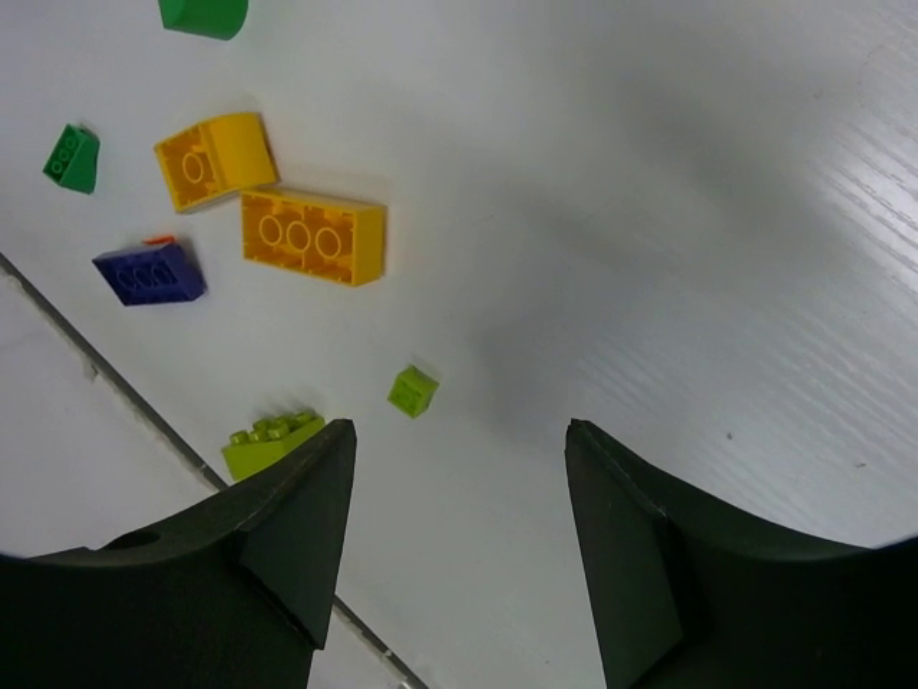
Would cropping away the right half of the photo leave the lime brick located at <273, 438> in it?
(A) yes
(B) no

A

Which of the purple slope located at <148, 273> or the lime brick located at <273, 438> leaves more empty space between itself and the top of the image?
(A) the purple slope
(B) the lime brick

B

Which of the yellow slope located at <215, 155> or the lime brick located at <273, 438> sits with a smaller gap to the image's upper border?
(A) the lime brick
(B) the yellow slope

B

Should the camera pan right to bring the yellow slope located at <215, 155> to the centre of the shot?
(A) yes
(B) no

B

